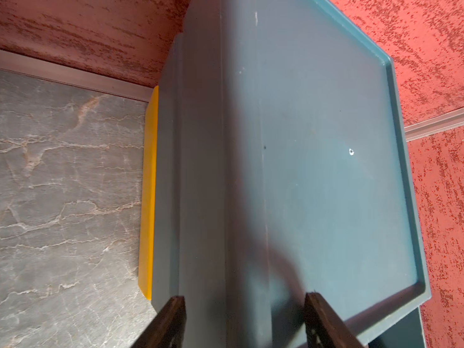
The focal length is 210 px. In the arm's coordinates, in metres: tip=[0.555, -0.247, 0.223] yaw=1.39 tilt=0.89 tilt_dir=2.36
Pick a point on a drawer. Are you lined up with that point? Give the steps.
Drawer: at (320, 161)
Spot straight below the gripper: (245, 304)
Offset right in the picture ≈ 0.044 m
Offset up in the picture ≈ 0.067 m
Picture right, in the arm's axes = (cos(yaw), sin(yaw)) = (cos(1.39), sin(1.39)) = (0.180, 0.984)
Picture up, in the arm's axes = (-sin(yaw), cos(yaw)) = (-0.984, 0.180)
Move = offset right * picture right + offset up * picture up = 0.044 * (0.180, 0.984) + 0.067 * (-0.984, 0.180) = (-0.058, 0.055) m
Goal = tip + move = (0.555, -0.247) + (-0.058, 0.055) = (0.497, -0.192) m
Length of the move = sqrt((-0.058)^2 + 0.055^2) = 0.080 m
Lined up (within 0.02 m)? 0.080 >= 0.02, so no
